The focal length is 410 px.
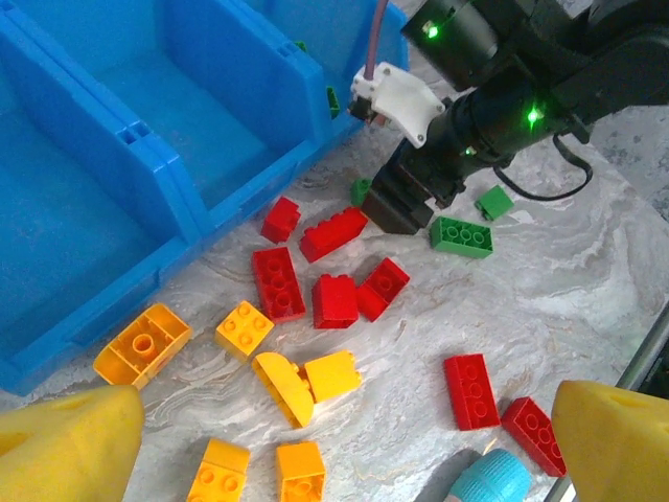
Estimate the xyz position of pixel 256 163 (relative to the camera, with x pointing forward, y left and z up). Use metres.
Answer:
(0.421, 0.085, 0.090)

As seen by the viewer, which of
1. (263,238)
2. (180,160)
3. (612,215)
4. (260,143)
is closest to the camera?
(180,160)

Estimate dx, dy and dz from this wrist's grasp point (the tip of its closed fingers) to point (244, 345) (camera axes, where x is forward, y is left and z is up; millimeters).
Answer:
(212, 72, -35)

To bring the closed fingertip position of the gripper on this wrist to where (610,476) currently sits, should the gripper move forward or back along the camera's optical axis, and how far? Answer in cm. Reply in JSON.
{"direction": "back", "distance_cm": 1.9}

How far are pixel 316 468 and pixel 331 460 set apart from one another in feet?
0.114

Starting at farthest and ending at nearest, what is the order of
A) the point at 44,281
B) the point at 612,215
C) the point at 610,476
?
the point at 612,215 > the point at 44,281 > the point at 610,476

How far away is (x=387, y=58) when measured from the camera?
0.454m

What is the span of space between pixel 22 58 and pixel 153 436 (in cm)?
28.3

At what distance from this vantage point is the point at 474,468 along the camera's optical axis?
0.334 m

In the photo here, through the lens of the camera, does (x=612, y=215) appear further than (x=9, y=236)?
Yes

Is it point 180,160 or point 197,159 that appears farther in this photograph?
point 197,159

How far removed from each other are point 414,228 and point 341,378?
0.144m

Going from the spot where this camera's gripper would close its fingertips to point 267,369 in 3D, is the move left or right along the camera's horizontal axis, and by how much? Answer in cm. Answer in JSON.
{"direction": "left", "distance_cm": 5.7}

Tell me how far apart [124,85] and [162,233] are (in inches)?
7.47

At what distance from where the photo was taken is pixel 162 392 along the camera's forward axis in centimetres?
31.2

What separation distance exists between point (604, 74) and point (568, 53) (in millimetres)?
23

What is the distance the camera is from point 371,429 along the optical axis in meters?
0.347

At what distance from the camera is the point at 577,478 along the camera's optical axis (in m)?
0.084

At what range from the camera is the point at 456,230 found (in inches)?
17.39

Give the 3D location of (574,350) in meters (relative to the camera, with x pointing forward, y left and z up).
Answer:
(0.446, -0.258, -0.109)

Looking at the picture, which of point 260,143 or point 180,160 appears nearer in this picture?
point 180,160

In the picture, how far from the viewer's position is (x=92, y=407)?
0.254 feet

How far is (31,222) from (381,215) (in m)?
0.293

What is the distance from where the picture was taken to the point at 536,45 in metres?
0.232

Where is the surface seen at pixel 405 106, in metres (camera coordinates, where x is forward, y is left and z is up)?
(0.337, -0.054, 0.120)

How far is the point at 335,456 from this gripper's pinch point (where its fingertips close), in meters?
0.270

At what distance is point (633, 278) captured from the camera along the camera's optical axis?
0.523 meters
